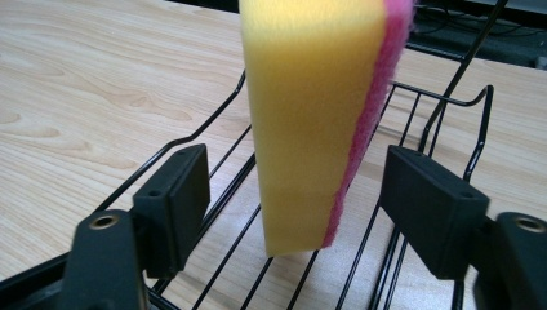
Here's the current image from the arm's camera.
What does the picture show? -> The picture shows a yellow and pink sponge above a black wire rack, with black gripper fingers on either side.
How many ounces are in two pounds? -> 32 ounces
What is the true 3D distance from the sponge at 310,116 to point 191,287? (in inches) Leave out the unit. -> 5.3
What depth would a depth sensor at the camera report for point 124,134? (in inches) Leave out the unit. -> 9.1
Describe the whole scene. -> A yellow sponge with a pink layer on one side stands upright between two black gripper fingers. Beneath it is a black wire rack resting on a light wood-grain surface. Some dark, cluttered space is visible along the top edge.
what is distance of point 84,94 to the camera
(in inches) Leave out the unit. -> 10.5
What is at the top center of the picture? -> It is a yellow sponge with a pink side.
